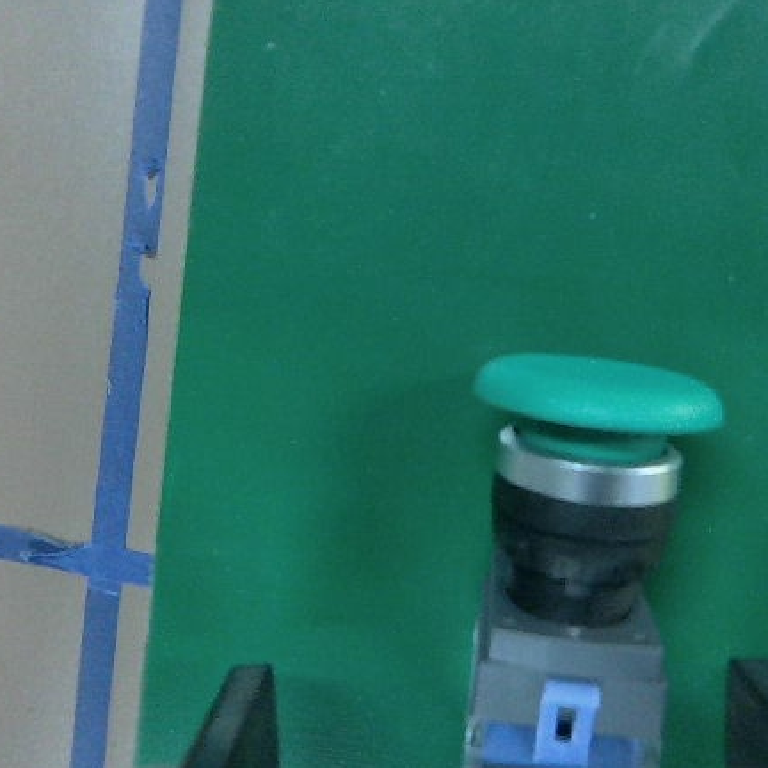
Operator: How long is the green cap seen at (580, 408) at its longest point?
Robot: around 42 mm
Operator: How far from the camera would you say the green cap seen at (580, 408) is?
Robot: around 133 mm
